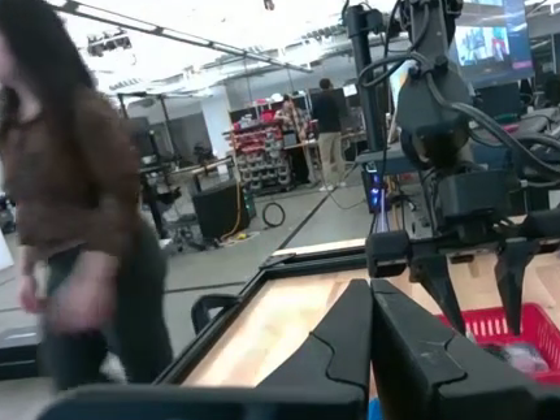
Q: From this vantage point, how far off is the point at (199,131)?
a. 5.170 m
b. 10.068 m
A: a
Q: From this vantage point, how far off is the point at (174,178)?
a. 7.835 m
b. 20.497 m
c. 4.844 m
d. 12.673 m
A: c
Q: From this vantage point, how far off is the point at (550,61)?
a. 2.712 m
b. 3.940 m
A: b
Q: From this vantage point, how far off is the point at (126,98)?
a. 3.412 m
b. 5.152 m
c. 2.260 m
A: b
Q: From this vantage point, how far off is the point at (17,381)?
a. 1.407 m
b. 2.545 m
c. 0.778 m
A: b
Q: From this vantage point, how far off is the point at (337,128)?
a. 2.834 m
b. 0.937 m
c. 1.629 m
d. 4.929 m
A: d
